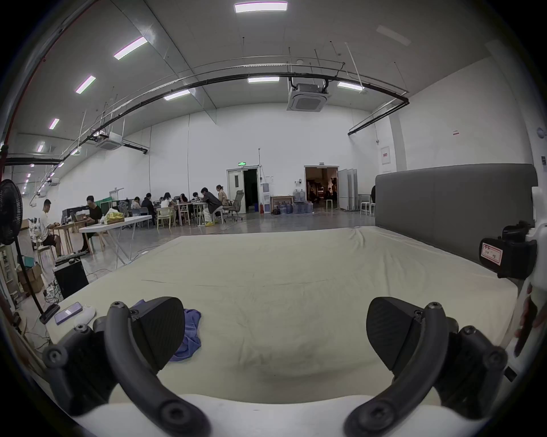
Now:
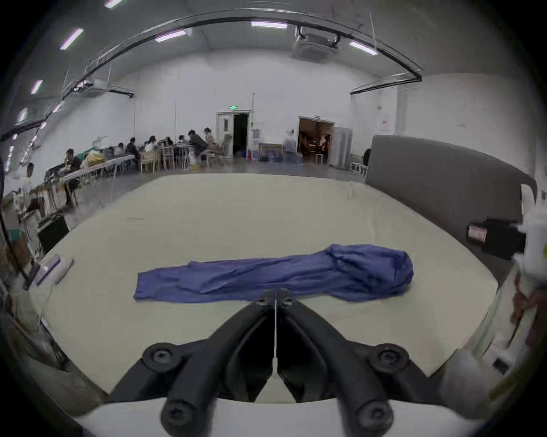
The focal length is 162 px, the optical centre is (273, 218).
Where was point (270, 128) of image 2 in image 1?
[278, 181]
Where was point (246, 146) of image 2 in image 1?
[258, 200]
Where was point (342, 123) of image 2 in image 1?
[345, 165]
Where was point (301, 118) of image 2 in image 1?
[306, 167]
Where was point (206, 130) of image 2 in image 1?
[218, 187]
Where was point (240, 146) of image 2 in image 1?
[252, 200]
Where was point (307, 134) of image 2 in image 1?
[314, 181]
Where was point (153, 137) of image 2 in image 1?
[168, 194]
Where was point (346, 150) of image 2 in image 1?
[353, 191]
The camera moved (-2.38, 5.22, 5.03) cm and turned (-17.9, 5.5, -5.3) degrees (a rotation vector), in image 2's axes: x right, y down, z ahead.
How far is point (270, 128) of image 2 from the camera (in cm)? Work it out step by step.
Same point in image 1: (278, 181)
Lens distortion: too large to triangulate
Depth by eye ≈ 619.1 cm
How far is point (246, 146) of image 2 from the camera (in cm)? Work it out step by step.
Same point in image 1: (258, 200)
Lens distortion: too large to triangulate
Depth by eye ≈ 646.2 cm
